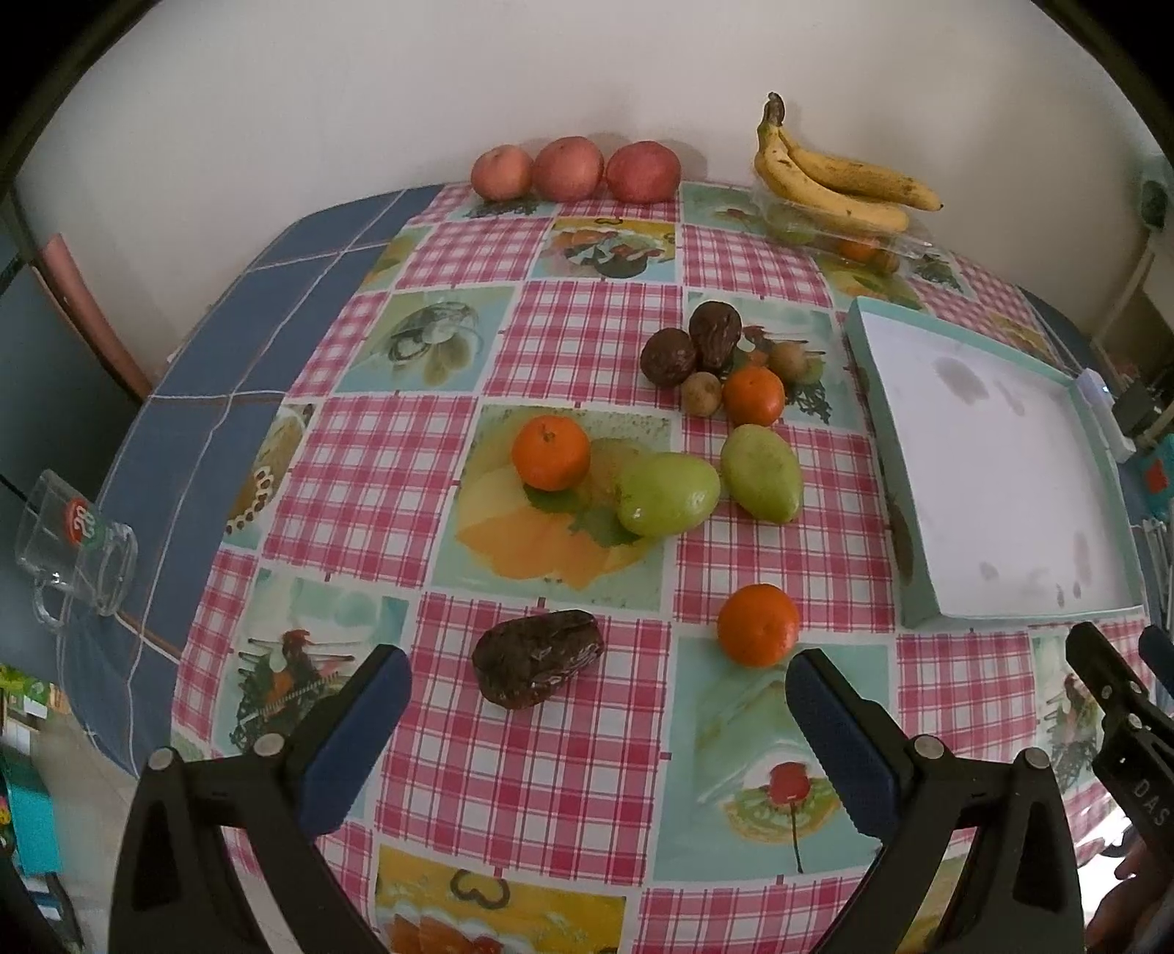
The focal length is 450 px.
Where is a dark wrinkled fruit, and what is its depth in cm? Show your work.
Pixel: (536, 657)
Edge pixels: (525, 616), (551, 695)
Span in pixels = sqrt((551 - 525)^2 + (695 - 616)^2) = 83 px
True span: about 3.4 cm
Distance from the camera = focal length * true span / span in pixels = 450 * 3.4 / 83 = 18.4 cm
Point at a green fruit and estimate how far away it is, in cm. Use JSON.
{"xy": [667, 493], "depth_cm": 19.4}
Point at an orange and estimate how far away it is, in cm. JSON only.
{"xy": [756, 623], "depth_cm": 17.0}
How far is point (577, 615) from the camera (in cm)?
18.7
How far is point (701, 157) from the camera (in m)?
0.390
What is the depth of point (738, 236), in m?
0.349
